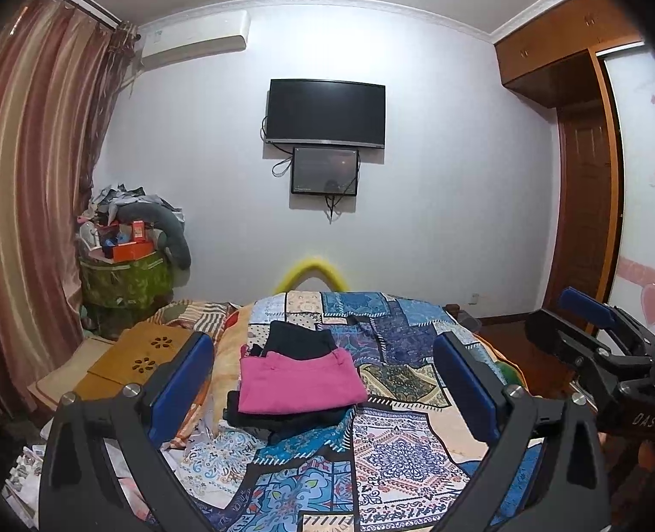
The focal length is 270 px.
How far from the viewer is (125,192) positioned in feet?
4.558

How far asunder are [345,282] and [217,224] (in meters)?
0.931

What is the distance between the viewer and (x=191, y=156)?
4.806 ft

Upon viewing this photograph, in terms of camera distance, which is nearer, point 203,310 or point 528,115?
point 203,310

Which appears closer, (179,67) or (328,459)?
(328,459)

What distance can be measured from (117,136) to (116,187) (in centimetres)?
47.4

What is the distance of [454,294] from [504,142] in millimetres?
1267

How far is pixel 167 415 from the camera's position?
0.071 m

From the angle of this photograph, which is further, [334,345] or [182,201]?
[182,201]

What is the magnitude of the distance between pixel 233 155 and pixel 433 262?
4.992ft

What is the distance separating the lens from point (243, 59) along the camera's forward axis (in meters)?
1.305

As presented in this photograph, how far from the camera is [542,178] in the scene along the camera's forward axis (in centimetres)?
163.4

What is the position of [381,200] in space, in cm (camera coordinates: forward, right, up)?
(162.2, 34.1, 41.5)

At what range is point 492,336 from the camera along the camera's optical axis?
1.789 m

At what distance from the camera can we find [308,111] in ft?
4.528

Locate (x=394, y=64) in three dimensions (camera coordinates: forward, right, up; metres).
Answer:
(1.368, 0.461, 1.361)

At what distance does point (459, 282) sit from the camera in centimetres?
182.1
